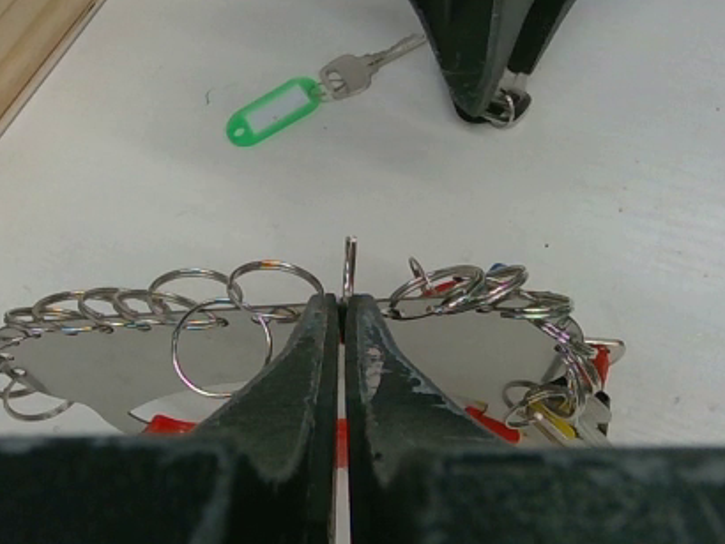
Could you figure out which of point (x=480, y=246) and point (x=98, y=334) is farther away?
point (x=480, y=246)

Could you figure out which of point (x=61, y=327) and point (x=266, y=500) is farther away?
point (x=61, y=327)

Could you figure out which of point (x=356, y=354) and point (x=492, y=101) is farther away?
point (x=492, y=101)

In three-dimensional space, how far apart are point (x=266, y=500) and point (x=98, y=334)? No need to be exact. Say it as you would aloud.
fourteen centimetres

what is distance of point (x=57, y=198) to the camera
No need to be exact. Say it as you would aloud.
thirty-two centimetres

Please give distance of point (x=57, y=198) from point (x=356, y=354). No need to be exact. Say it as you would aloud.
twenty-six centimetres

